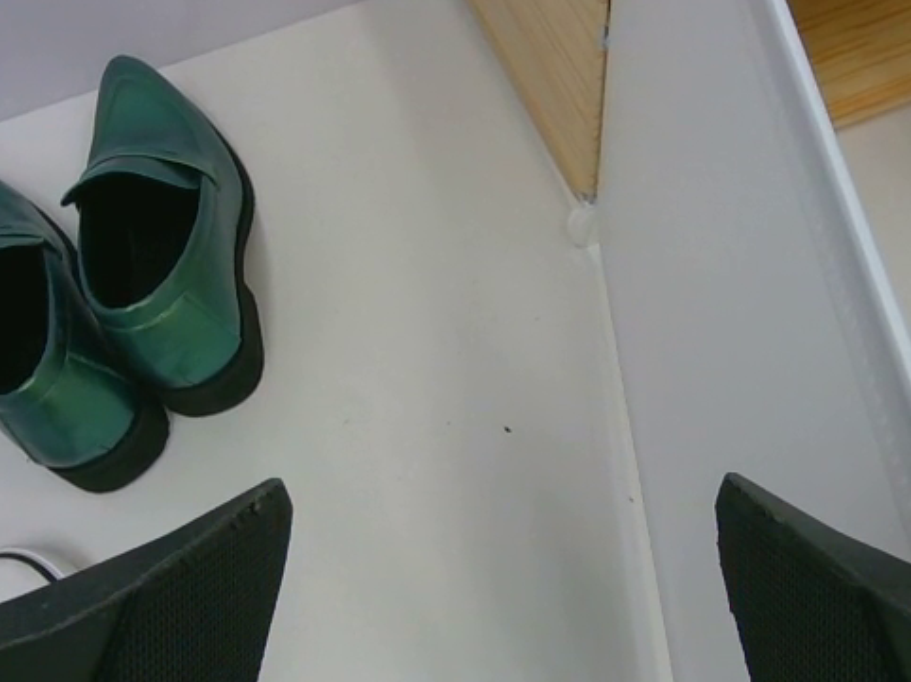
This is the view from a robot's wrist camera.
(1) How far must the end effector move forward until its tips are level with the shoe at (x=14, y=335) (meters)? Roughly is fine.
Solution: 0.23 m
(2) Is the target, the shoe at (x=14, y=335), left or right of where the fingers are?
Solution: left
